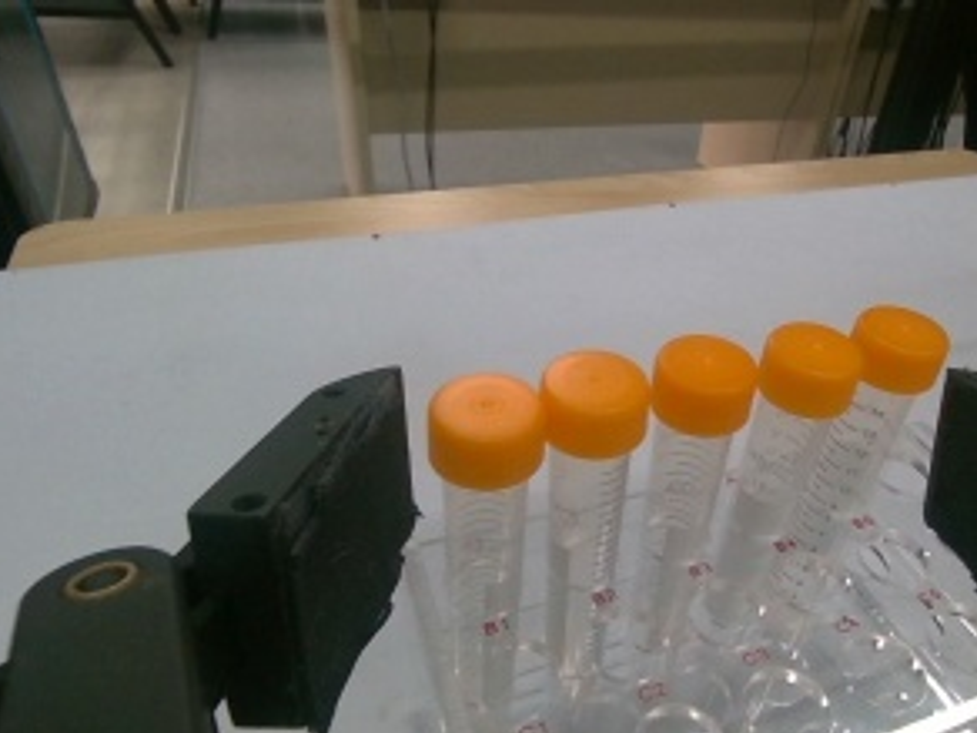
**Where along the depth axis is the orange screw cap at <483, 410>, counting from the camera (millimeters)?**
127 mm

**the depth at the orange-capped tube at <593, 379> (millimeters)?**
137 mm

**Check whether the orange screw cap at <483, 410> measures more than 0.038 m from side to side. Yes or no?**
no

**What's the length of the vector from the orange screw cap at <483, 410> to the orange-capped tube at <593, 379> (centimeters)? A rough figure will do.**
2 cm

